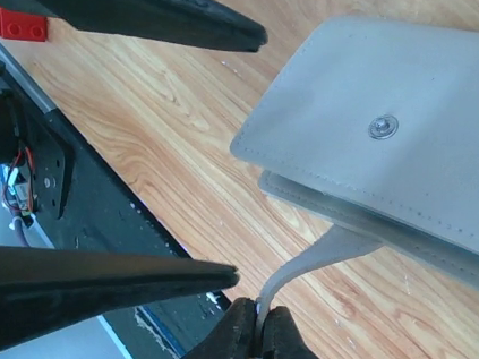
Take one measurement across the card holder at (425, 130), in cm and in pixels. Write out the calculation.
Real size: about 7.0 cm
Opposite edges: (378, 243), (468, 32)
Size in pixels = sqrt((468 - 378)^2 + (243 - 32)^2) = 229 px
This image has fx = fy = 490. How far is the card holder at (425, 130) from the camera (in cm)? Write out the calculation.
Depth = focal length * real size / size in pixels = 490 * 7.0 / 229 = 15.0 cm
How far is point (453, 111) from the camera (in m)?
0.136
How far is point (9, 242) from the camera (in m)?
0.538
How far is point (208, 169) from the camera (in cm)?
27.9
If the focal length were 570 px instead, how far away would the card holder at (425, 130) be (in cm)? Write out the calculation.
Depth = focal length * real size / size in pixels = 570 * 7.0 / 229 = 17.4 cm
